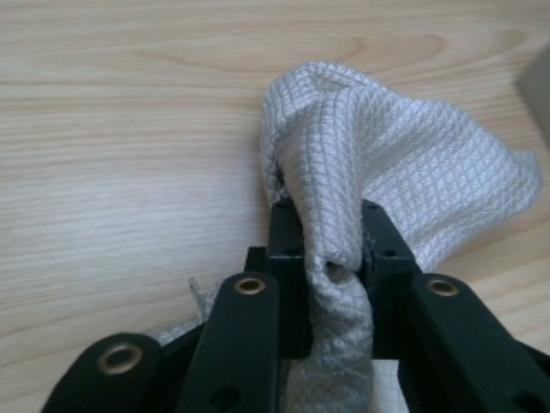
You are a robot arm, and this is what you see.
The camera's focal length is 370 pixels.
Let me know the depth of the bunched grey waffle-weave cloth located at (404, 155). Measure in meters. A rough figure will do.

approximately 0.12 meters

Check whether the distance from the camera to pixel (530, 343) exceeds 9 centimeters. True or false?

true

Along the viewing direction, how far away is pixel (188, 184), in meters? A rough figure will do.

approximately 0.13 meters

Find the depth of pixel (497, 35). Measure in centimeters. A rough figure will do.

approximately 19 centimeters

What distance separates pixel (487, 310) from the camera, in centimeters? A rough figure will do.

approximately 6 centimeters

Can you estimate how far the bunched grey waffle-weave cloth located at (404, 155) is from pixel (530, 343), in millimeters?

approximately 81 millimeters

